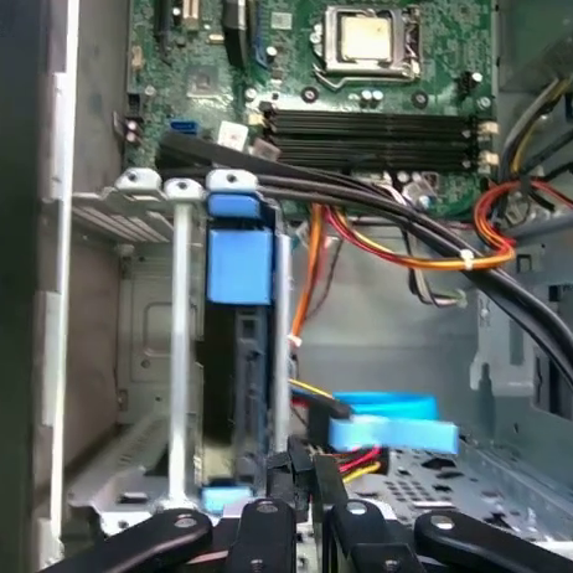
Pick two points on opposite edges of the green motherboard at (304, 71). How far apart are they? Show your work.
Physical span ≈ 24.5 cm
Endpoints: (129, 71), (494, 71)
Apparent span = 494 − 129 = 365 px
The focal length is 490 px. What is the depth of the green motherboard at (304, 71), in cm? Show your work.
Depth = focal length × physical span ÷ apparent span = 490 × 24.5 ÷ 365 = 32.9 cm
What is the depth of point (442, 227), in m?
0.256
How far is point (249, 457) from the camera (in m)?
0.179
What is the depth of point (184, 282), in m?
0.180
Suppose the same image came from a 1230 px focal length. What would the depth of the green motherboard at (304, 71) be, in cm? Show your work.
Depth = focal length × physical span ÷ apparent span = 1230 × 24.5 ÷ 365 = 82.6 cm
